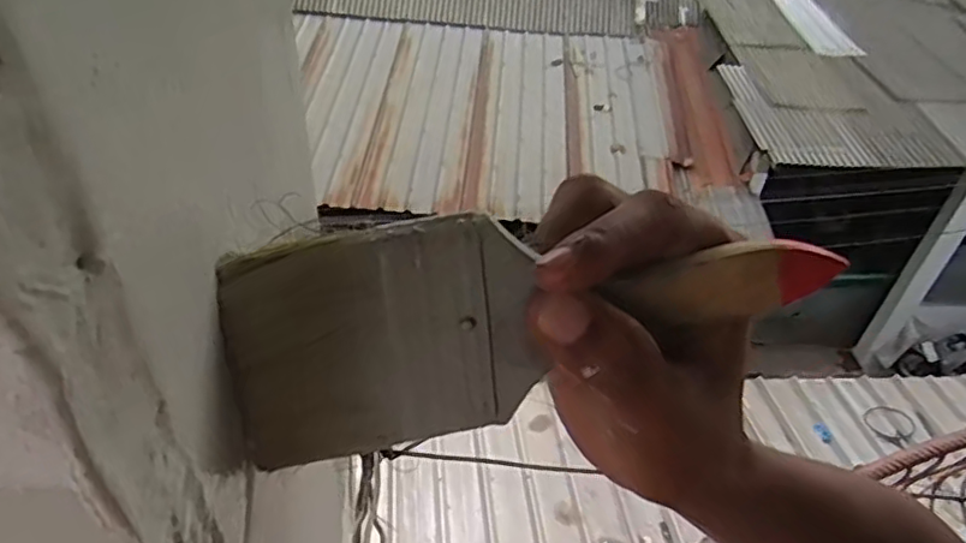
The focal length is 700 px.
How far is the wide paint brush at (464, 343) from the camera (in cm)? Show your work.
Edge pixels: (237, 395), (848, 264)
True size across the view: about 17.2 cm
Size in the image = sqrt((848 - 237)^2 + (395 - 264)^2) = 625 px
Distance from the camera = focal length * true size / size in the image = 700 * 17.2 / 625 = 19.3 cm
